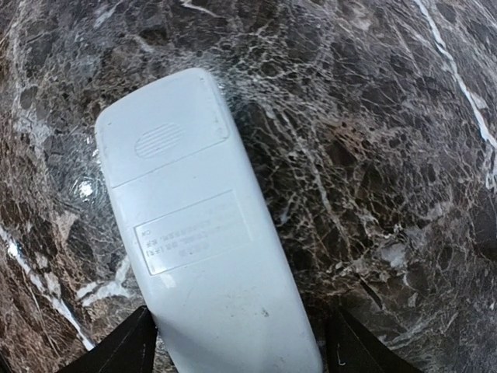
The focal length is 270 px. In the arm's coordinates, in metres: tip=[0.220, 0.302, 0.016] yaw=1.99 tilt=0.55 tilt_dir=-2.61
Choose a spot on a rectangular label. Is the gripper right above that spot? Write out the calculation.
Rectangular label: pixel (190, 235)
Spot straight below the gripper: (242, 322)
Gap right in the image ~ -0.015 m
Gap up in the image ~ 0.036 m
Image right, in the arm's axes = (cos(yaw), sin(yaw)) = (cos(1.99), sin(1.99)) = (-0.407, 0.913)
Image up, in the arm's axes = (-sin(yaw), cos(yaw)) = (-0.913, -0.407)
Move = gap right * image right + gap up * image up = -0.015 * (-0.407, 0.913) + 0.036 * (-0.913, -0.407) = (-0.027, -0.028) m
Goal = tip + move = (0.220, 0.302) + (-0.027, -0.028) = (0.193, 0.274) m
Length of the move = sqrt((-0.027)**2 + (-0.028)**2) = 0.039 m
Lined up (within 0.02 m)? 0.039 >= 0.02, so no
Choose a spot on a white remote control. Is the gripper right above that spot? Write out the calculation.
White remote control: pixel (211, 268)
Spot straight below the gripper: (242, 322)
Gap right in the image ~ -0.008 m
Gap up in the image ~ 0.026 m
Image right, in the arm's axes = (cos(yaw), sin(yaw)) = (cos(1.99), sin(1.99)) = (-0.407, 0.913)
Image up, in the arm's axes = (-sin(yaw), cos(yaw)) = (-0.913, -0.407)
Move = gap right * image right + gap up * image up = -0.008 * (-0.407, 0.913) + 0.026 * (-0.913, -0.407) = (-0.020, -0.018) m
Goal = tip + move = (0.220, 0.302) + (-0.020, -0.018) = (0.200, 0.284) m
Length of the move = sqrt((-0.020)**2 + (-0.018)**2) = 0.027 m
Lined up (within 0.02 m)? 0.027 >= 0.02, so no
